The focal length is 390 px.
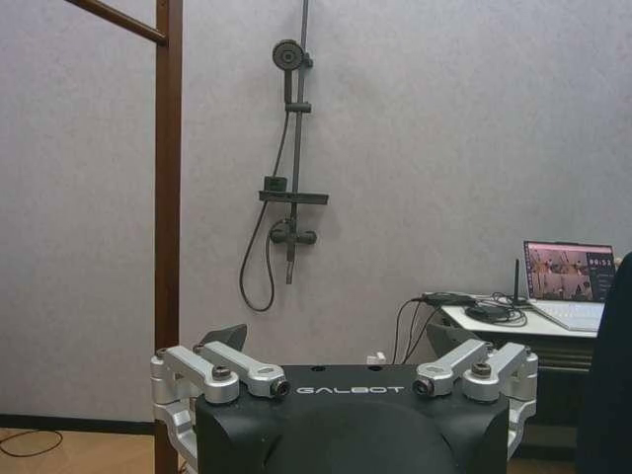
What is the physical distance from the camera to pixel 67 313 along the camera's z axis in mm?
1715

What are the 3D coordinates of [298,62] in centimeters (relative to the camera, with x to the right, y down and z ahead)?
(-7.1, -66.4, 142.9)

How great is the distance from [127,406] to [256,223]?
1.020 metres

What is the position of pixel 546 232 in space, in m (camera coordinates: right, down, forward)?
(0.978, -0.045, 1.659)

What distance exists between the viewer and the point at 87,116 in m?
1.634

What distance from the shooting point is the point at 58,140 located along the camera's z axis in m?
1.645

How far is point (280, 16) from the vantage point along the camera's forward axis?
158.9 cm

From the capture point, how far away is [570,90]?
160.3 centimetres

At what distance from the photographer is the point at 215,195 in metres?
1.659

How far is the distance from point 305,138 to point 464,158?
2.207ft

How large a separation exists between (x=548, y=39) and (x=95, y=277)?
216.2 cm

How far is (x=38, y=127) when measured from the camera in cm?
164.1

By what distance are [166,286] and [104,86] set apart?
4.055 feet

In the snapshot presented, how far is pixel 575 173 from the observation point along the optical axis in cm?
163.4

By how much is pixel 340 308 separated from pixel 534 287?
0.764 metres

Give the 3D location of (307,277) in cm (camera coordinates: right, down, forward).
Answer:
(-4.5, 15.1, 168.8)

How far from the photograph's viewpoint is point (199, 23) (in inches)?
62.78

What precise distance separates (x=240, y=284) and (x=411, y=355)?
804mm
